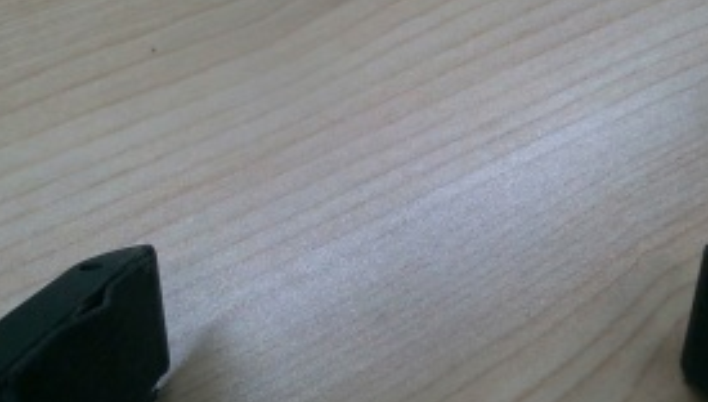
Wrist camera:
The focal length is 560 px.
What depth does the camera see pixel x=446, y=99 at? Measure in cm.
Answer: Somewhere near 12.7 cm.
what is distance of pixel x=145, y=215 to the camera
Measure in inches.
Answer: Close to 4.6 in.
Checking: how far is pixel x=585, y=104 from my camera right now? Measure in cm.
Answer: The camera is 12.4 cm from pixel x=585, y=104.
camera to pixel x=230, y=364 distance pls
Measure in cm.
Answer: The depth is 10.1 cm.
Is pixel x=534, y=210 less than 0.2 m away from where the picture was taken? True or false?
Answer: true
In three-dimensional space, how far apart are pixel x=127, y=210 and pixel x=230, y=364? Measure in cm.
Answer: It comes to 4.1 cm.
